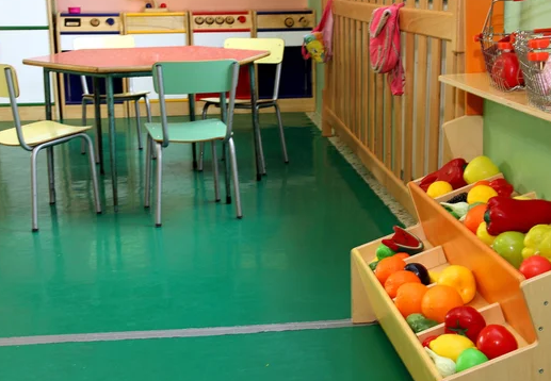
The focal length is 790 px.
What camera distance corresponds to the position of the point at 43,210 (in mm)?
4275

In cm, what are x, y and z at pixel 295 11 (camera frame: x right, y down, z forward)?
(18, -163, 714)

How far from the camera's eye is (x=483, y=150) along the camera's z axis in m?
2.92

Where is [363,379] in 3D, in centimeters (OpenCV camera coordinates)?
(27, 57, 236)

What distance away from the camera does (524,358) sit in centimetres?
187

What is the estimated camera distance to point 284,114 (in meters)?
7.21

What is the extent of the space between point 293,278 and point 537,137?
1.19 meters

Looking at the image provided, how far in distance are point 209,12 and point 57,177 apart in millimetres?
2729

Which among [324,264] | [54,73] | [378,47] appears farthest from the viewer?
[54,73]

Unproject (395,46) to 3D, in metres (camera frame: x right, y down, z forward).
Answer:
(0.60, -0.72, 3.91)

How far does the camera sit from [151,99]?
7.09 m

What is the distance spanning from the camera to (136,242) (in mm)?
3727

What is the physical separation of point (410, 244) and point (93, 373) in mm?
1103

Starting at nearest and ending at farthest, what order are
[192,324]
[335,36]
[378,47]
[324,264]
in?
[192,324], [324,264], [378,47], [335,36]

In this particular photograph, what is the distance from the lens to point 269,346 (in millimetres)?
2591

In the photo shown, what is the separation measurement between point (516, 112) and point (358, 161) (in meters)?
2.63

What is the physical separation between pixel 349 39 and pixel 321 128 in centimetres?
131

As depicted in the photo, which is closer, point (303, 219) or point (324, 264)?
point (324, 264)

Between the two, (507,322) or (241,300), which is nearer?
(507,322)

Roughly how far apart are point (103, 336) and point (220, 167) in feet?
8.17

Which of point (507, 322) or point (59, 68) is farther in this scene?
point (59, 68)

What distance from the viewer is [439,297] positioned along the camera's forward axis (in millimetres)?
2223

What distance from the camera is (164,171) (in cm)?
509
